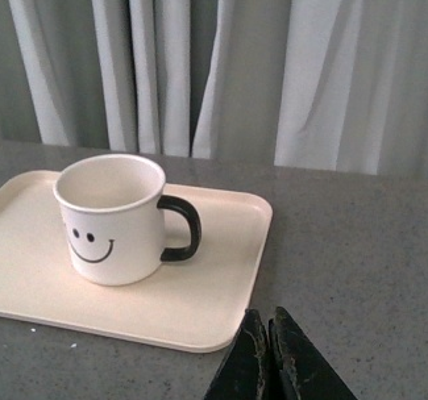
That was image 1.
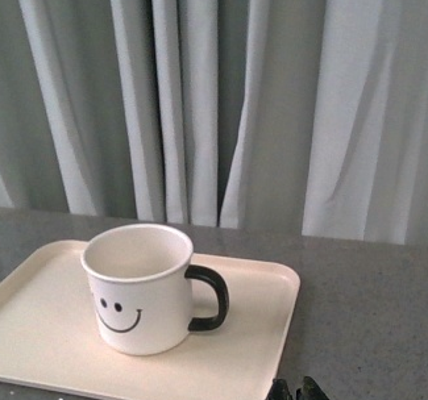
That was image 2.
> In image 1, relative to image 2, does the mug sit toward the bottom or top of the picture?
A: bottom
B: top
B
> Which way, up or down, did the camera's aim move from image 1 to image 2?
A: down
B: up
B
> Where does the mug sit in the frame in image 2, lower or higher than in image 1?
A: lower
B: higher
A
